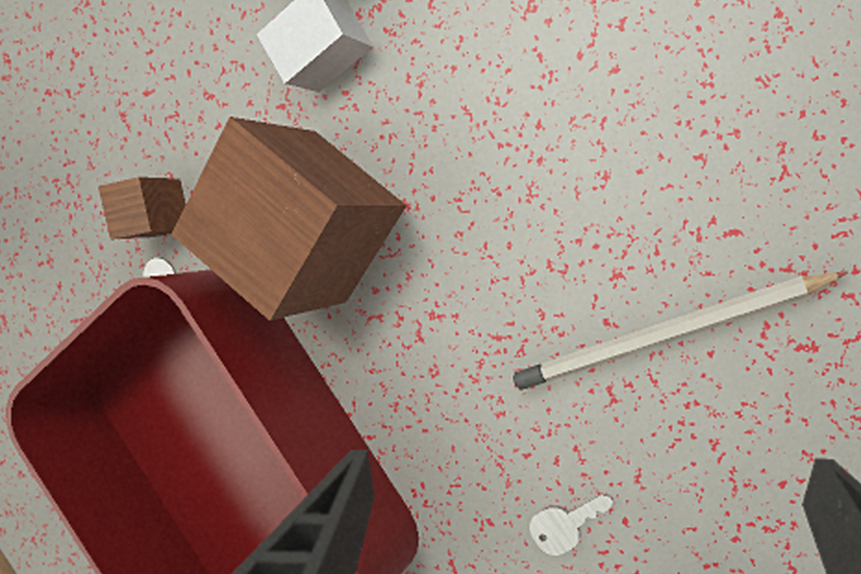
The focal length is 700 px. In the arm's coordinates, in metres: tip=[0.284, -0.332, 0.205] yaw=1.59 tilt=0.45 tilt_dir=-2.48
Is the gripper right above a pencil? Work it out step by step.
Pencil: pixel (674, 328)
Where the gripper would land: (671, 339)
Gap right in the picture ≈ 0.001 m
Gap up in the picture ≈ 0.005 m
Picture right, in the arm's axes = (cos(yaw), sin(yaw)) = (cos(1.59), sin(1.59)) = (-0.019, 1.000)
Picture up, in the arm's axes = (-sin(yaw), cos(yaw)) = (-1.000, -0.019)
Move = gap right * picture right + gap up * picture up = 0.001 * (-0.019, 1.000) + 0.005 * (-1.000, -0.019) = (-0.005, 0.001) m
New position = tip + move = (0.284, -0.332) + (-0.005, 0.001) = (0.279, -0.331) m
Distance to move = sqrt((-0.005)^2 + 0.001^2) = 0.005 m
Lined up (within 0.02 m)? 0.005 < 0.02, so yes
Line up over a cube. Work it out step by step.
Cube: pixel (286, 217)
Where the gripper would land: (671, 339)
Gap right in the picture ≈ -0.148 m
Gap up in the picture ≈ 0.049 m
Picture right, in the arm's axes = (cos(yaw), sin(yaw)) = (cos(1.59), sin(1.59)) = (-0.019, 1.000)
Picture up, in the arm's axes = (-sin(yaw), cos(yaw)) = (-1.000, -0.019)
Move = gap right * picture right + gap up * picture up = -0.148 * (-0.019, 1.000) + 0.049 * (-1.000, -0.019) = (-0.046, -0.149) m
New position = tip + move = (0.284, -0.332) + (-0.046, -0.149) = (0.238, -0.481) m
Distance to move = sqrt((-0.046)^2 + (-0.149)^2) = 0.156 m
Lined up already (within 0.02 m)? 0.156 >= 0.02, so no
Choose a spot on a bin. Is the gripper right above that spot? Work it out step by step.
Bin: pixel (189, 447)
Where the gripper would land: (671, 339)
Gap right in the picture ≈ -0.260 m
Gap up in the picture ≈ -0.080 m
Picture right, in the arm's axes = (cos(yaw), sin(yaw)) = (cos(1.59), sin(1.59)) = (-0.019, 1.000)
Picture up, in the arm's axes = (-sin(yaw), cos(yaw)) = (-1.000, -0.019)
Move = gap right * picture right + gap up * picture up = -0.260 * (-0.019, 1.000) + (-0.080) * (-1.000, -0.019) = (0.085, -0.258) m
New position = tip + move = (0.284, -0.332) + (0.085, -0.258) = (0.369, -0.590) m
Distance to move = sqrt(0.085^2 + (-0.258)^2) = 0.272 m
Lined up (within 0.02 m)? 0.272 >= 0.02, so no
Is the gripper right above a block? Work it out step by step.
Block: pixel (315, 39)
Where the gripper would land: (671, 339)
Gap right in the picture ≈ -0.153 m
Gap up in the picture ≈ 0.122 m
Picture right, in the arm's axes = (cos(yaw), sin(yaw)) = (cos(1.59), sin(1.59)) = (-0.019, 1.000)
Picture up, in the arm's axes = (-sin(yaw), cos(yaw)) = (-1.000, -0.019)
Move = gap right * picture right + gap up * picture up = -0.153 * (-0.019, 1.000) + 0.122 * (-1.000, -0.019) = (-0.119, -0.155) m
New position = tip + move = (0.284, -0.332) + (-0.119, -0.155) = (0.165, -0.487) m
Distance to move = sqrt((-0.119)^2 + (-0.155)^2) = 0.195 m
Lined up (within 0.02 m)? 0.195 >= 0.02, so no
